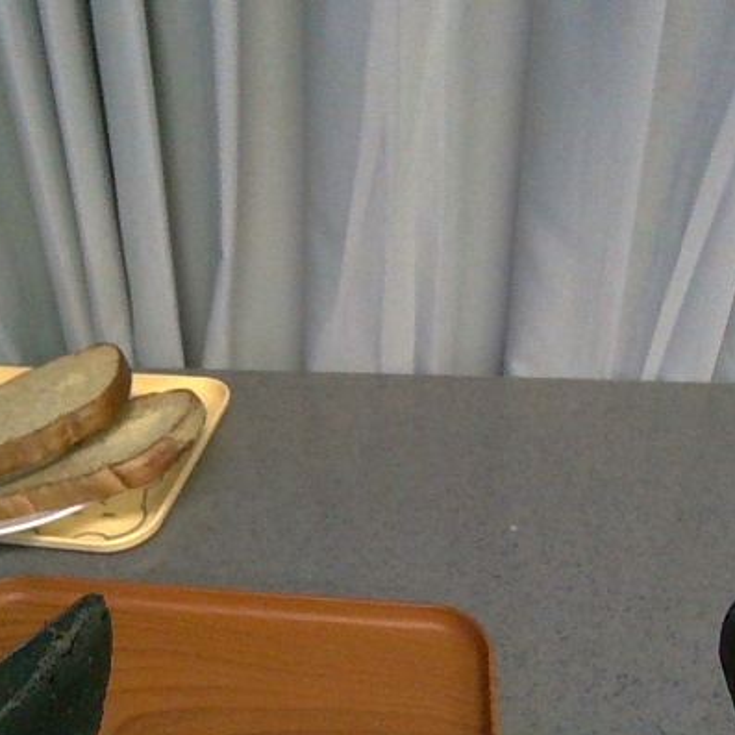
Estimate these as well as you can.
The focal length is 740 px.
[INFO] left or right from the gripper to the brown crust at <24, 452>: Left
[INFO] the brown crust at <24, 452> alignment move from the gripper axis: 21.9 centimeters left, then 16.3 centimeters down
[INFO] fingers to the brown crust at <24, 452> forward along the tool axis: 32.6 centimeters
